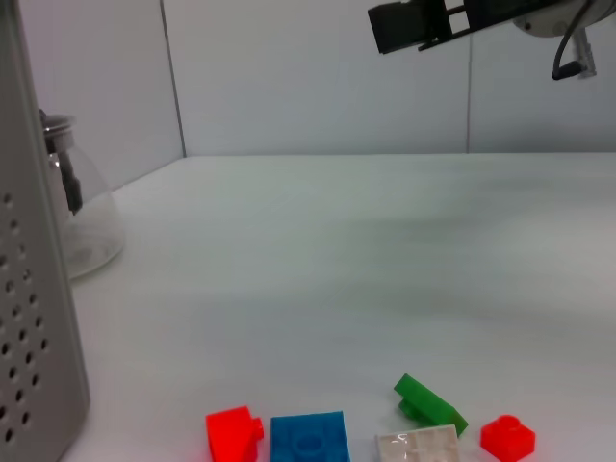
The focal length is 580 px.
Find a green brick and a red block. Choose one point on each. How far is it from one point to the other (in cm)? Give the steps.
Green brick: at (422, 406), depth ≈ 25.8 cm
Red block: at (234, 433), depth ≈ 24.6 cm
Difference in the image plane ≈ 8.1 cm
Depth difference = 25.8 - 24.6 = 1.2 cm
Total distance = sqrt(difference in the image plane^2 + depth difference^2) = sqrt(8.1^2 + 1.2^2) = 8.2 cm
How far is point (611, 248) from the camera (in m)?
0.430
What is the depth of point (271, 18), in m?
0.747
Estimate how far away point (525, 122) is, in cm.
73.3
